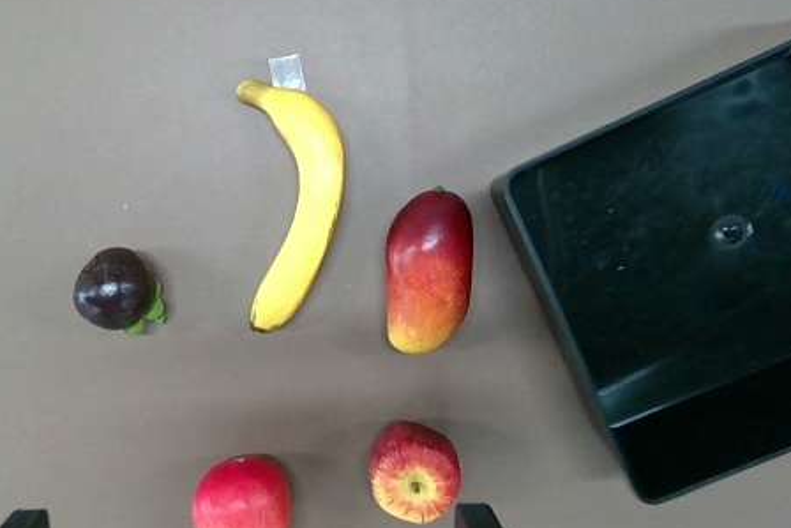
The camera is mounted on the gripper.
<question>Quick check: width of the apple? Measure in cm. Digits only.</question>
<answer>6.7</answer>
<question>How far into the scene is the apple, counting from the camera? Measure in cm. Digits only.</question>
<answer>49.5</answer>
